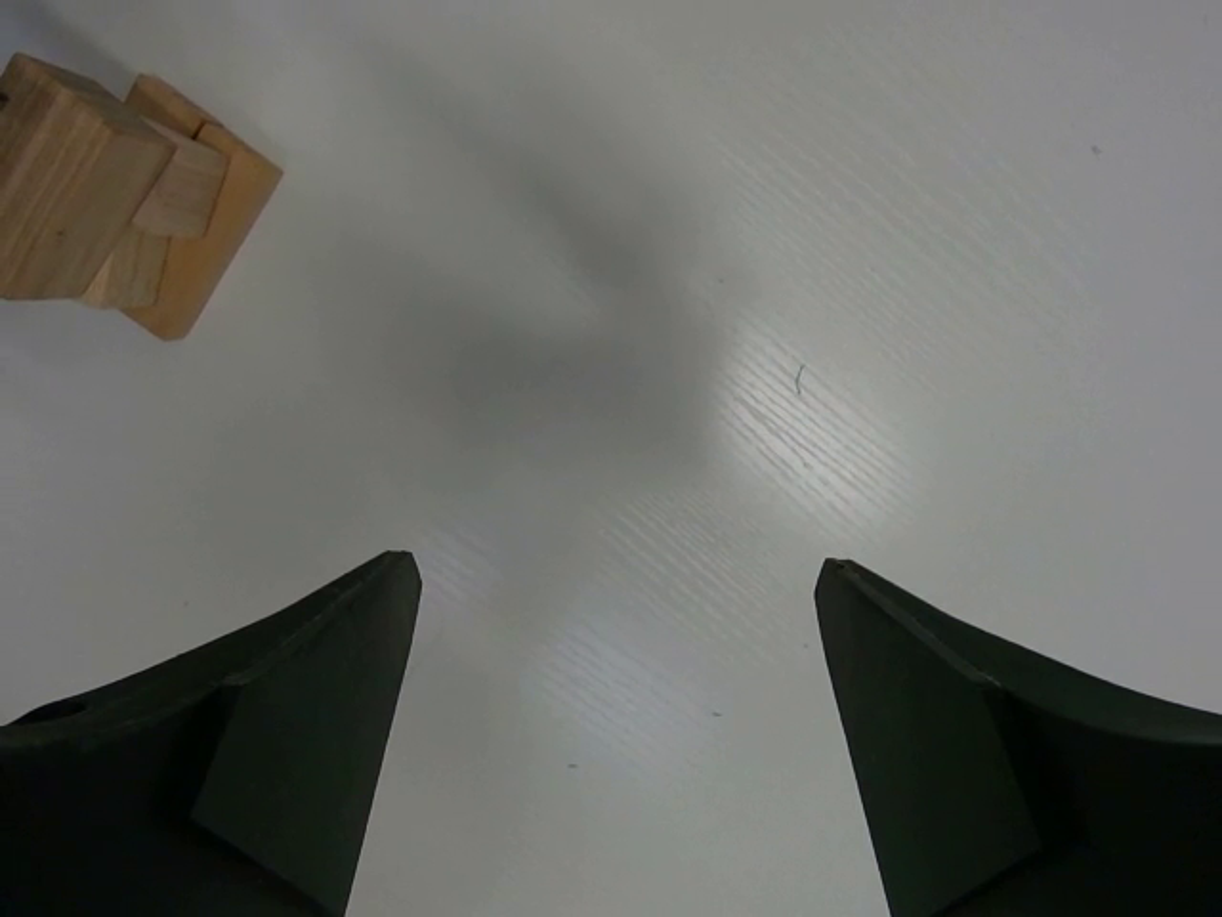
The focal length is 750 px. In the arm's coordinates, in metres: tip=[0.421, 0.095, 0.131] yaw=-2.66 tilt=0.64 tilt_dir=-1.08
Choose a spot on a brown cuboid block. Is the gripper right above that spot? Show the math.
Brown cuboid block: at (83, 161)
Spot straight below the gripper: (617, 443)
Gap right in the image ≈ -0.142 m
Gap up in the image ≈ 0.091 m
Image right, in the arm's axes = (cos(yaw), sin(yaw)) = (cos(-2.66), sin(-2.66)) = (-0.886, -0.463)
Image up, in the arm's axes = (-sin(yaw), cos(yaw)) = (0.463, -0.886)
Move = gap right × image right + gap up × image up = -0.142 × (-0.886, -0.463) + 0.091 × (0.463, -0.886) = (0.168, -0.015) m
Target = tip + move = (0.421, 0.095) + (0.168, -0.015) = (0.589, 0.080) m
Distance to move = √(0.168² + (-0.015)²) = 0.169 m
Lined up (within 0.02 m)? 0.169 ≥ 0.02, so no
